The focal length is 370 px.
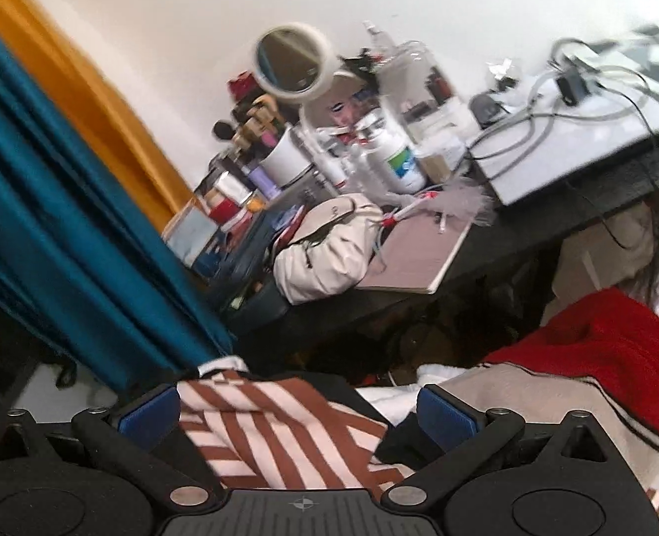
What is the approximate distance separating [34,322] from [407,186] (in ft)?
2.582

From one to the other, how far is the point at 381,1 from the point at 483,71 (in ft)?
0.994

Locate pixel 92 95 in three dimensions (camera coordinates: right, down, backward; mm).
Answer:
(-557, -435, -703)

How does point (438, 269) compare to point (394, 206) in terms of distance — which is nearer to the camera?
point (438, 269)

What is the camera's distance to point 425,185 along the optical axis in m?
0.770

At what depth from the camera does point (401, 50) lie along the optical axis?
0.731 meters

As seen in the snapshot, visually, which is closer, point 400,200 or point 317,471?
point 317,471

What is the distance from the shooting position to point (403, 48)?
730 millimetres

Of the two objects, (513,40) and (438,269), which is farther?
(513,40)

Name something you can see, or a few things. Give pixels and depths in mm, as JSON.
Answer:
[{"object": "red knitted garment", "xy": [615, 350], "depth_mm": 375}, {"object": "teal curtain", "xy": [43, 211], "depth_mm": 514}, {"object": "rust-and-white striped shirt", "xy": [282, 440], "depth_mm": 325}, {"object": "cluttered black desk", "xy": [565, 211], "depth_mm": 444}]

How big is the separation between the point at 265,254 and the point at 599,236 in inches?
29.72

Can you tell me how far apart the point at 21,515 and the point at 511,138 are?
2.390 feet

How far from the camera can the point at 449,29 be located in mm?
752

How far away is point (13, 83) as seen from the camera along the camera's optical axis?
1.524 feet

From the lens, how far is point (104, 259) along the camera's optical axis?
0.588 m

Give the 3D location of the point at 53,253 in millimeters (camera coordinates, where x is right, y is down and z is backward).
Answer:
(-466, -36, -513)

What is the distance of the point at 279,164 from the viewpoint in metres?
0.851

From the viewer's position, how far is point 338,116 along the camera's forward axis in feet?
2.846
